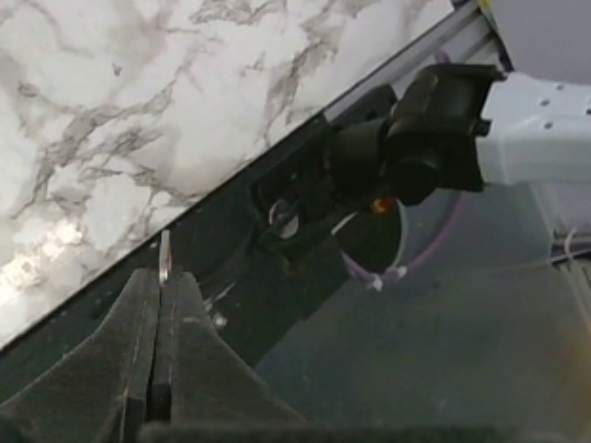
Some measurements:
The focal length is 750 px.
Euclidean distance the spot at (69, 23) to the spot at (238, 255) (millimeters) = 204
nearer the camera, the spot at (470, 326) or the spot at (132, 73) = spot at (132, 73)
viewer distance to the spot at (225, 107) (millimeters) = 556
distance between the spot at (470, 326) and the spot at (92, 168) (millimeters) = 431
